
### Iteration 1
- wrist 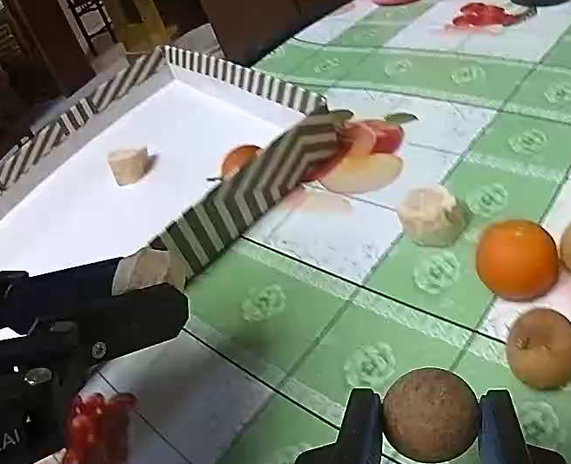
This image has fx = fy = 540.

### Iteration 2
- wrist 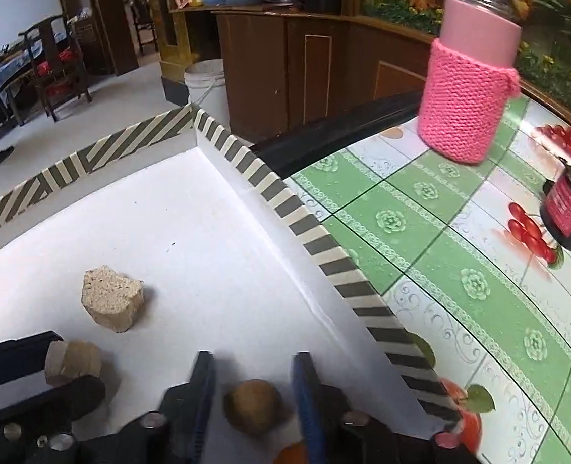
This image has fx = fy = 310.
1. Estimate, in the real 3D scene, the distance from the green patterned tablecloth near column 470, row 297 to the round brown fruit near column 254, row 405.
That's roughly 13.7 centimetres.
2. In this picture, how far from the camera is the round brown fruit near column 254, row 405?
10.2 centimetres from the camera.
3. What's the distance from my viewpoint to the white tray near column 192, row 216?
17.1 centimetres, roughly.
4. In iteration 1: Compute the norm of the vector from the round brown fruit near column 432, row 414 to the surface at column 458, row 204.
Somewhere around 13.9 centimetres.
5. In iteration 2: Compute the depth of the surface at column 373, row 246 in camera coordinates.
Close to 17.9 centimetres.

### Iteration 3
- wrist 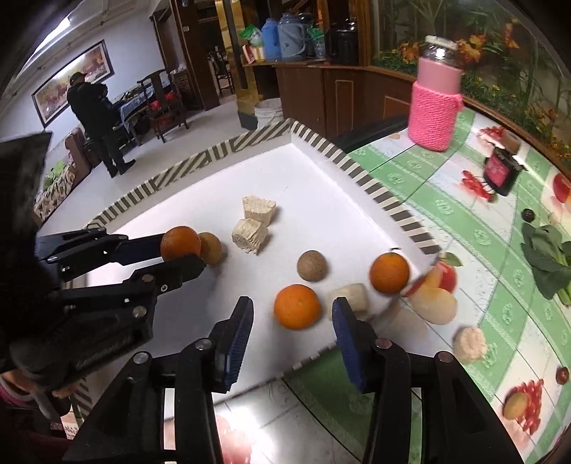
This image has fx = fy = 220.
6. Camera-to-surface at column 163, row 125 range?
Approximately 243.5 centimetres.
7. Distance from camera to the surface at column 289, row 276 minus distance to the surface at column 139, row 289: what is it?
By about 7.3 centimetres.
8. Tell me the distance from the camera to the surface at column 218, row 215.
About 20.8 centimetres.
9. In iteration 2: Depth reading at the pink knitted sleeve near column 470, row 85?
I'd estimate 19.5 centimetres.
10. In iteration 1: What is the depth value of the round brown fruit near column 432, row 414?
It's 10.5 centimetres away.
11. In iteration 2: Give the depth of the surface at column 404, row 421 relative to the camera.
The depth is 10.6 centimetres.
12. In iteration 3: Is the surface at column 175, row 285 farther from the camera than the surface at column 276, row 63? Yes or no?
No.
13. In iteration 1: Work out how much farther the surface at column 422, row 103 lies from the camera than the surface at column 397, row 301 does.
Roughly 10.1 centimetres.
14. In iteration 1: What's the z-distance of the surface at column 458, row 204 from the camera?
About 22.6 centimetres from the camera.
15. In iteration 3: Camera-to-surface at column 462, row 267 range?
I'd say 15.8 centimetres.
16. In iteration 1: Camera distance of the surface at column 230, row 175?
Depth: 27.0 centimetres.
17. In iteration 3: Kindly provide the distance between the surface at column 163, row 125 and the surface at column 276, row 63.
Approximately 228.9 centimetres.
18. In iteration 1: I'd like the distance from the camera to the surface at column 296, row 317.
Roughly 23.5 centimetres.
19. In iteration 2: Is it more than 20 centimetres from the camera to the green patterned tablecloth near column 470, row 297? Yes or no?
No.
